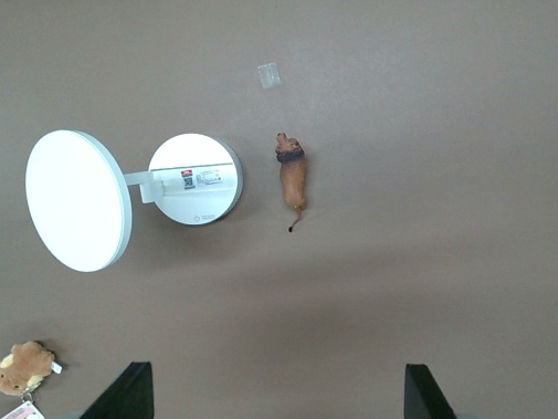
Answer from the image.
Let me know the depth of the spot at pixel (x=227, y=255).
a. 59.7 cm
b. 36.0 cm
a. 59.7 cm

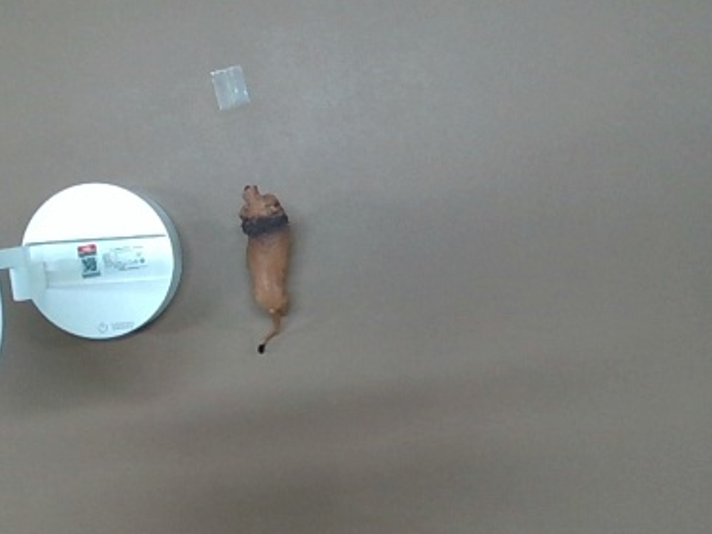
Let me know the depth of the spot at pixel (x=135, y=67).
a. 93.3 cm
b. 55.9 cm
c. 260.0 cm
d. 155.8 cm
b. 55.9 cm

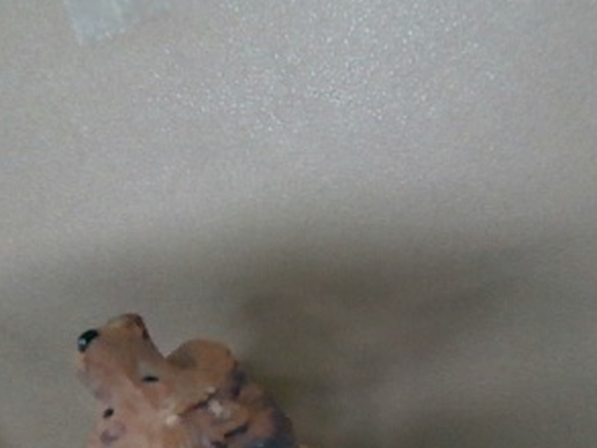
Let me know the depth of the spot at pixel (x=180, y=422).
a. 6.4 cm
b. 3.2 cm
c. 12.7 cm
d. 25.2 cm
c. 12.7 cm

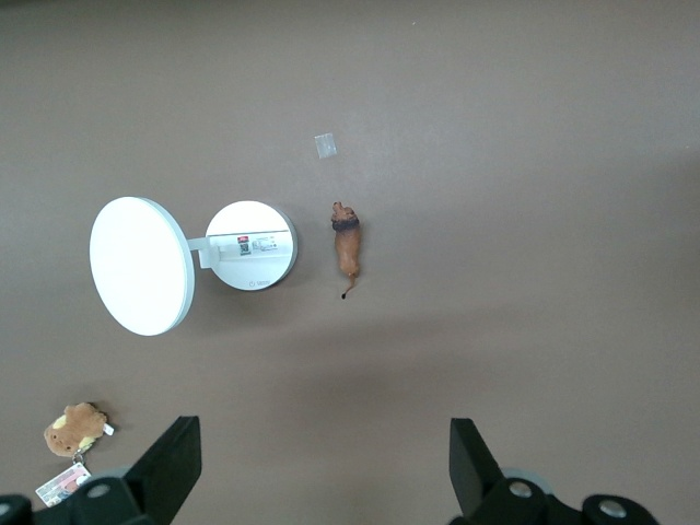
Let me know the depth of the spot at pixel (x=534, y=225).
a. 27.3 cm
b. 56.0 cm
b. 56.0 cm

